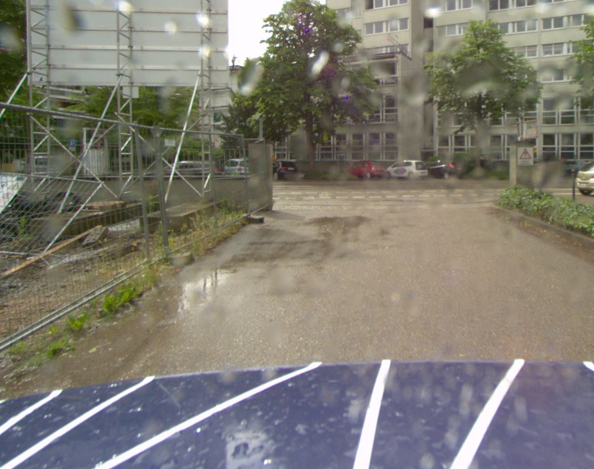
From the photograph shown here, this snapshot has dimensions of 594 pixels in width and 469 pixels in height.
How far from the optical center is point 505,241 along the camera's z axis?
6701 mm

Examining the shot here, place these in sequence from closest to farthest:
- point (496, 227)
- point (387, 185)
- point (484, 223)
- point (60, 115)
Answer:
point (496, 227), point (484, 223), point (387, 185), point (60, 115)

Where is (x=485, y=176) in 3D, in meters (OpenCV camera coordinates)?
(14.66, -4.22, 28.22)

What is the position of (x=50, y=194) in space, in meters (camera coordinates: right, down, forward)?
(-6.23, -1.20, 12.06)

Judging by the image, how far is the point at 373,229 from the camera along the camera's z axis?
8.77m

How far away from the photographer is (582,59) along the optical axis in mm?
27852

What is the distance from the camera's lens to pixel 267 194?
11.2 m

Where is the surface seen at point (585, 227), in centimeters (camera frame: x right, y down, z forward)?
(494, -3, 596)

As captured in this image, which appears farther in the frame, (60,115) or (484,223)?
(60,115)

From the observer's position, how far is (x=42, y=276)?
7.00 m

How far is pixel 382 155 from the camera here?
3766 cm

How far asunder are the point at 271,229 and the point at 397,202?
7.13 m

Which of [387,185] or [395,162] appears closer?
[387,185]

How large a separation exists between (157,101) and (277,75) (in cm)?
1023

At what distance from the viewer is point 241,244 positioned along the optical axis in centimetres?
818

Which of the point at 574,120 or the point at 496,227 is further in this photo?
the point at 574,120

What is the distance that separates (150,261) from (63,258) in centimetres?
190

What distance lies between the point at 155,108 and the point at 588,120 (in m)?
40.8

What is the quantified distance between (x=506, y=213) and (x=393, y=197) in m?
7.71

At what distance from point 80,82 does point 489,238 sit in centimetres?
1076

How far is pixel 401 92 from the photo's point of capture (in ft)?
118

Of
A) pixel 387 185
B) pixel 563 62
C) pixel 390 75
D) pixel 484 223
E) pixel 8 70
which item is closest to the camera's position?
pixel 484 223

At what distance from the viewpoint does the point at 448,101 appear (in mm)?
31726
